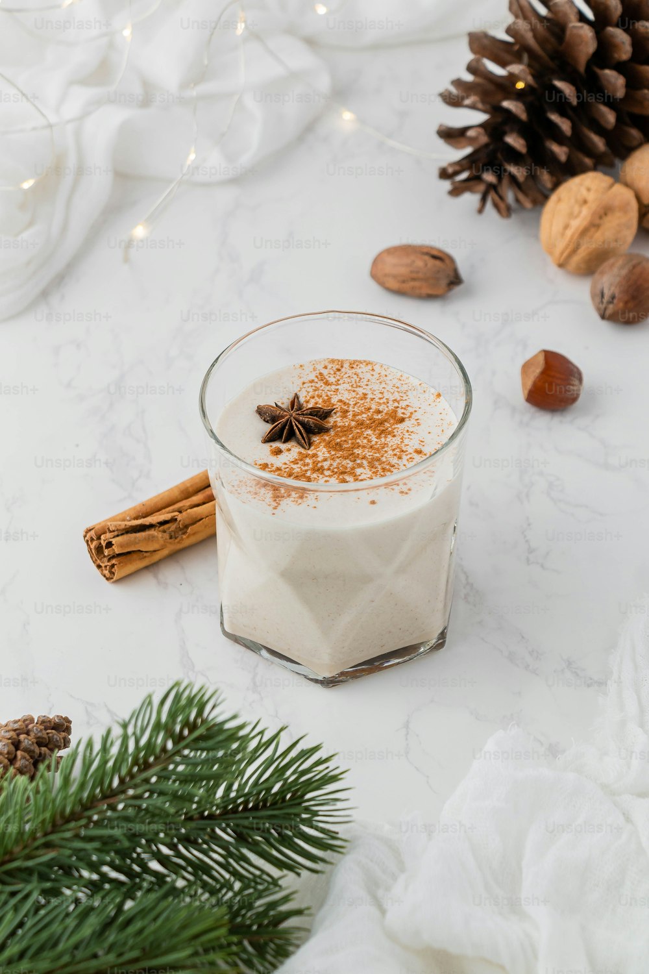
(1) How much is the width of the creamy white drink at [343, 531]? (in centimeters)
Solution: 8 cm
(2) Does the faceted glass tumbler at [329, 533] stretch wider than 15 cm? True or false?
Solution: false
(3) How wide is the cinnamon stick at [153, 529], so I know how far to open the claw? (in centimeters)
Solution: 2 cm
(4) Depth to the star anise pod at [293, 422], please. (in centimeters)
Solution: 50 cm
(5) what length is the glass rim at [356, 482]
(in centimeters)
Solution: 8 cm
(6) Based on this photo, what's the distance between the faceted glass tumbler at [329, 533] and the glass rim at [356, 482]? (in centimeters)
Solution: 2 cm
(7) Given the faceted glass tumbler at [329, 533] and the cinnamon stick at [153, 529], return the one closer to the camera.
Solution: the faceted glass tumbler
